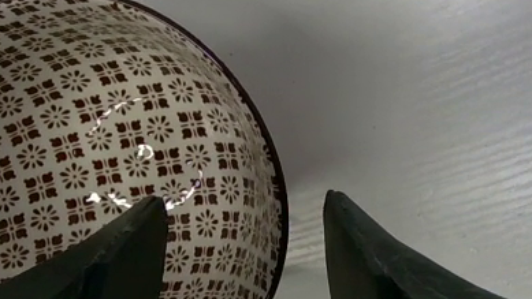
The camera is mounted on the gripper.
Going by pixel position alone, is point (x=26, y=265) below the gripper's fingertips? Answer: yes
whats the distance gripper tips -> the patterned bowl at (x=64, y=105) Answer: around 8.2 centimetres
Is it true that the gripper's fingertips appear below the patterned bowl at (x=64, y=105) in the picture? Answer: yes
